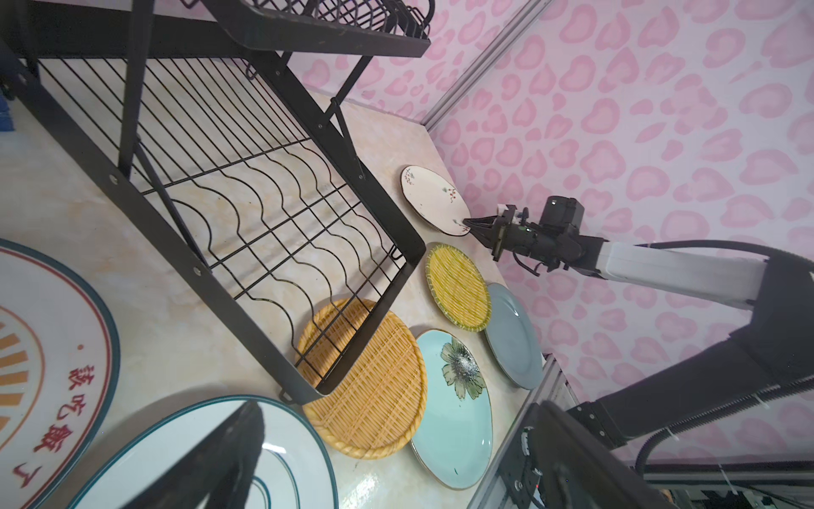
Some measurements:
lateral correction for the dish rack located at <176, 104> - left
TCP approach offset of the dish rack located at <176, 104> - 13.4 inches
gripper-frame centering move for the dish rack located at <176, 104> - left: 10.7 inches, up: 3.3 inches
